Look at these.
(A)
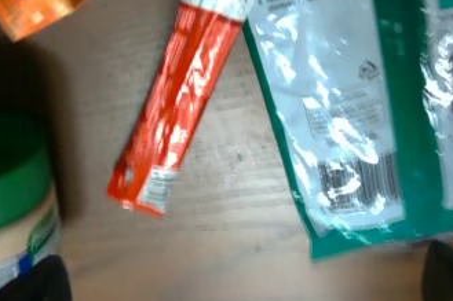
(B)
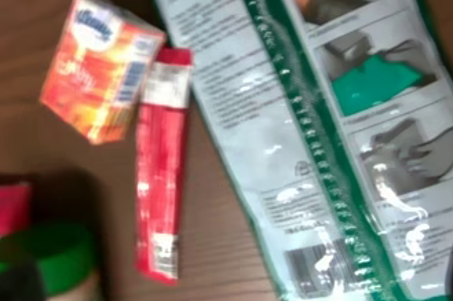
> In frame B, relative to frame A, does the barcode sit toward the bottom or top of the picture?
bottom
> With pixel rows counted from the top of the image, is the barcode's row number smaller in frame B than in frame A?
no
